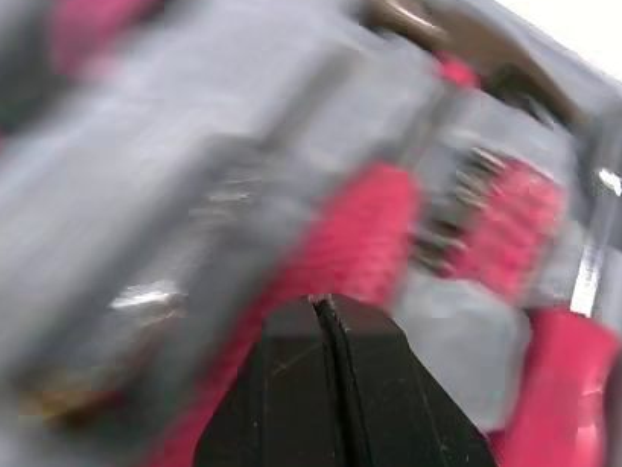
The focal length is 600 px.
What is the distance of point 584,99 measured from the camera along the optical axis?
0.638 feet

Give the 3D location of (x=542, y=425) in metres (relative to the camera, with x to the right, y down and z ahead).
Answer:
(0.044, 0.037, 0.117)

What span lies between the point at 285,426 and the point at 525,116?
0.145 meters

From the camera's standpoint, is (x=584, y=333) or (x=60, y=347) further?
(x=584, y=333)

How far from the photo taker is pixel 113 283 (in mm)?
117

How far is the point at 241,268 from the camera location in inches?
5.11

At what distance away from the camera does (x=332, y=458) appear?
5.9cm

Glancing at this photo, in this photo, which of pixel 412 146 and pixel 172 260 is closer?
pixel 172 260

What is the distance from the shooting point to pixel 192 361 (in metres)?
0.113

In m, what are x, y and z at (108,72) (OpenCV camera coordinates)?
(-0.048, -0.038, 0.142)

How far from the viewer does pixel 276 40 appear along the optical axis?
170mm

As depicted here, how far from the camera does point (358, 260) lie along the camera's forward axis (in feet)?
0.410

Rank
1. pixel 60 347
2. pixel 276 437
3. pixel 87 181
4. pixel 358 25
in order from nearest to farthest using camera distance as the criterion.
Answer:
pixel 276 437 < pixel 60 347 < pixel 87 181 < pixel 358 25

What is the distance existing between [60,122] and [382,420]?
102 mm

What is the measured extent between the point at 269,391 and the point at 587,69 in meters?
0.175

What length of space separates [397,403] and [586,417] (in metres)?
0.070

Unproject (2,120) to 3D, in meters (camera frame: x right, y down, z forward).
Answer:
(-0.066, -0.024, 0.124)

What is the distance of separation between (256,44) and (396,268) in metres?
0.077

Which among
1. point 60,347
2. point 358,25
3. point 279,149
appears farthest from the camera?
point 358,25

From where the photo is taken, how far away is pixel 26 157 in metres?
0.122

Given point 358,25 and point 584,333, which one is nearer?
point 584,333

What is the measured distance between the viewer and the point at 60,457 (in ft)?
0.318
